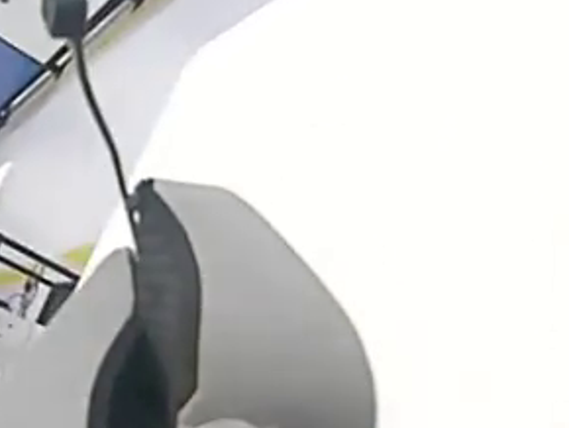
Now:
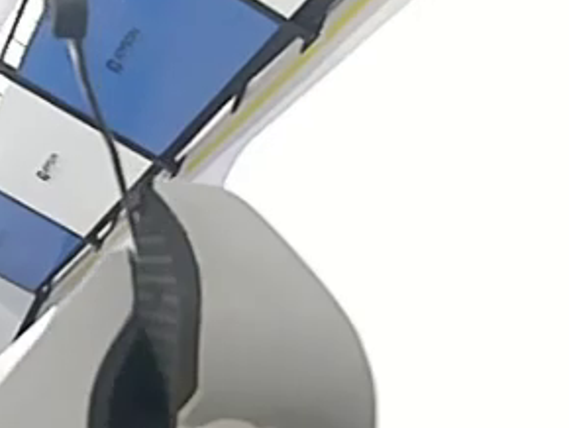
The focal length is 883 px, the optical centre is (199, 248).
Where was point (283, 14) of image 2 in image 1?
out of view
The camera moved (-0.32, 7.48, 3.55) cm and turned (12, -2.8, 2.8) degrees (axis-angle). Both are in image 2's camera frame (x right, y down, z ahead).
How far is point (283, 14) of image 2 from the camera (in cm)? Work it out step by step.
Same point in image 1: out of view, so can't triangulate
Depth ≈ 266.9 cm
